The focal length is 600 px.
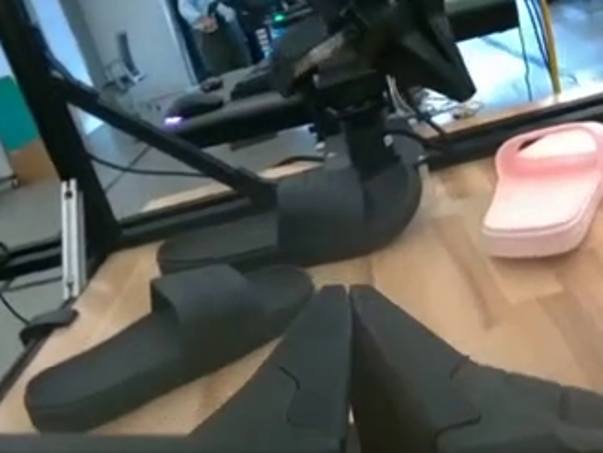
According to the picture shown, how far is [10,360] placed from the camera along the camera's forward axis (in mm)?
590

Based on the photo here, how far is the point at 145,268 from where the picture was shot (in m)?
0.700

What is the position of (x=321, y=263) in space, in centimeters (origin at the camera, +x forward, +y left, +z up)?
(57.8, -1.9, -3.5)

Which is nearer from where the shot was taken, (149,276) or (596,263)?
(596,263)

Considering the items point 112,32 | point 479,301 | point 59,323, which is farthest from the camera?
point 112,32

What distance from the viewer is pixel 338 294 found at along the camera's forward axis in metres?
0.100

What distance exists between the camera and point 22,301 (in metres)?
0.728

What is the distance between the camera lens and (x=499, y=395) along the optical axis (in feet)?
0.217

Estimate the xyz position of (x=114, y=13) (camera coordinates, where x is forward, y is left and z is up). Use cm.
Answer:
(483.3, 154.9, 176.2)

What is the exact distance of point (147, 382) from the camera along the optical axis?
448 millimetres

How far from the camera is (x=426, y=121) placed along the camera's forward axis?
76.3 centimetres

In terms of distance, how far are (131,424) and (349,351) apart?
401mm

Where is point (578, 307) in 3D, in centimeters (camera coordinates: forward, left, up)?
(41.2, -19.1, -5.6)

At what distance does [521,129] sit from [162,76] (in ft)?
15.310

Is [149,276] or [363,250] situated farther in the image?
[149,276]

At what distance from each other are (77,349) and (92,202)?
0.247 metres

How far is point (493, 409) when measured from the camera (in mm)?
63

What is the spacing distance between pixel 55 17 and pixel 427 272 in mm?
5087

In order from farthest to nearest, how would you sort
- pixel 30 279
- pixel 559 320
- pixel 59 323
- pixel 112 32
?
pixel 112 32 > pixel 30 279 > pixel 59 323 > pixel 559 320

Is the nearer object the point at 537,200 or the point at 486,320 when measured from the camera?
the point at 486,320

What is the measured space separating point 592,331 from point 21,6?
66.6cm

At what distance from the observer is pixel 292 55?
1.149 ft

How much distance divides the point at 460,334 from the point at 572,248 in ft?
0.435
